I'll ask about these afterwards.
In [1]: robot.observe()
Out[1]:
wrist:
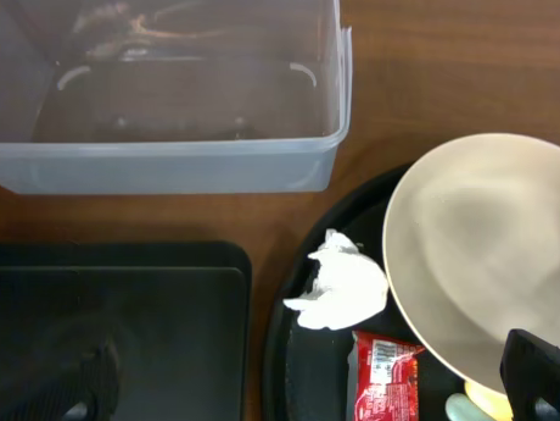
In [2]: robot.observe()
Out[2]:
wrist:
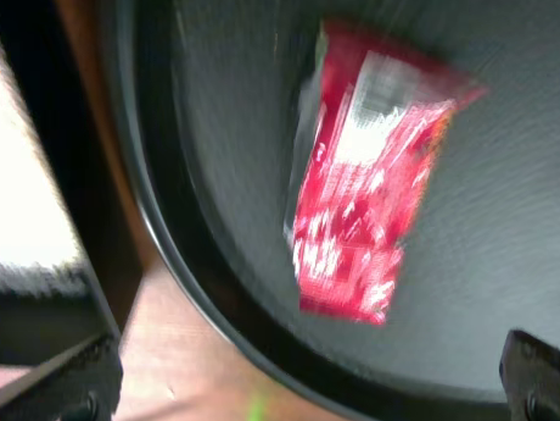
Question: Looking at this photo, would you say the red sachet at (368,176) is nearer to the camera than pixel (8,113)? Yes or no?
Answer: Yes.

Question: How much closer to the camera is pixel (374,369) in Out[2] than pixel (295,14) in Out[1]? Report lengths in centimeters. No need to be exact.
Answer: 17 cm.

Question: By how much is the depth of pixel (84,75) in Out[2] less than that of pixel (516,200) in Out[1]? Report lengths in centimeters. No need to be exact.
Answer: 18 cm.

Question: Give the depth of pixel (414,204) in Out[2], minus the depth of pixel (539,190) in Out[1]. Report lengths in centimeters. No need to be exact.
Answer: -17 cm.

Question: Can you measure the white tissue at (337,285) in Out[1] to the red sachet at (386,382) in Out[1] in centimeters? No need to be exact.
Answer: About 8 cm.

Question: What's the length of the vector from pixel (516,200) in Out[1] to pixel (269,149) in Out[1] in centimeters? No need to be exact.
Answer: About 23 cm.

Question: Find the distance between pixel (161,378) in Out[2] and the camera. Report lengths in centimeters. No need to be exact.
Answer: About 25 cm.

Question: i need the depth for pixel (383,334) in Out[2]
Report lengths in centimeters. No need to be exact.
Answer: About 20 cm.

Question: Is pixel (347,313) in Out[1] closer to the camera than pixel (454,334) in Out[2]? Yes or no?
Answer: No.

